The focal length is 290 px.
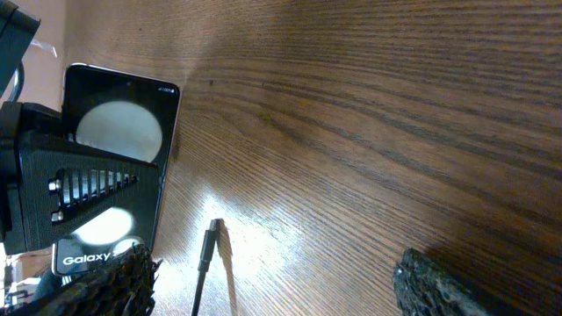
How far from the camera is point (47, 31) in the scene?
0.63m

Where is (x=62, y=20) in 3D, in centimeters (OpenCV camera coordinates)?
(-48.4, -30.6, 63.3)

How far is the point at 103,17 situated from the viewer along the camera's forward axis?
398 mm

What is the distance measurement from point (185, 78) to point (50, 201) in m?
0.12

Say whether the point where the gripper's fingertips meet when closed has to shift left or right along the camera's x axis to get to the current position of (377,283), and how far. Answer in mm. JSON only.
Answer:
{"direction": "right", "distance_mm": 37}

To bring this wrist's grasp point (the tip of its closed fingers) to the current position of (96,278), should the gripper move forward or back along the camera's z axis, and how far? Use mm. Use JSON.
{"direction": "back", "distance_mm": 26}

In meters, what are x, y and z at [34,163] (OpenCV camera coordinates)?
(-0.125, 0.003, 0.145)

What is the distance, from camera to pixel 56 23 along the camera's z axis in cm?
63.1

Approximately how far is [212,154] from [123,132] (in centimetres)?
7.1

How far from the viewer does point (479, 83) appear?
0.09 meters

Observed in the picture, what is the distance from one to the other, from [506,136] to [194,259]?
19.1 cm

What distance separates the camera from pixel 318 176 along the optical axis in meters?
0.13

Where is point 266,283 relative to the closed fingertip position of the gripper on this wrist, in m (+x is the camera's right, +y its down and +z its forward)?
(-0.006, 0.031, 0.055)

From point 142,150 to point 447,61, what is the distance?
0.20 m

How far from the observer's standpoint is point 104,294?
70mm

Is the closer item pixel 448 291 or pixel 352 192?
pixel 448 291

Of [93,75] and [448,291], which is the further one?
[93,75]

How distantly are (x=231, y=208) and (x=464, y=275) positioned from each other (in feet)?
0.40

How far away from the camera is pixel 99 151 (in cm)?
17.4

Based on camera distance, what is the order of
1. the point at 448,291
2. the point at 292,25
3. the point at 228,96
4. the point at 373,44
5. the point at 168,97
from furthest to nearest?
1. the point at 168,97
2. the point at 228,96
3. the point at 292,25
4. the point at 373,44
5. the point at 448,291

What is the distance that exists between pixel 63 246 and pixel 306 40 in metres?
0.22

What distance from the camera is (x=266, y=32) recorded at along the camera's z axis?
15.4 cm

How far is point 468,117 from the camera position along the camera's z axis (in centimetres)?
8.8

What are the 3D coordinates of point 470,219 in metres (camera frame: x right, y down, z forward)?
(0.059, 0.019, 0.087)

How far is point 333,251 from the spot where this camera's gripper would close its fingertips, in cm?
3.6

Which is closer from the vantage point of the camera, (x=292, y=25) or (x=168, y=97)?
(x=292, y=25)

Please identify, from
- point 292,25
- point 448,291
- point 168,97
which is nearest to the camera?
point 448,291
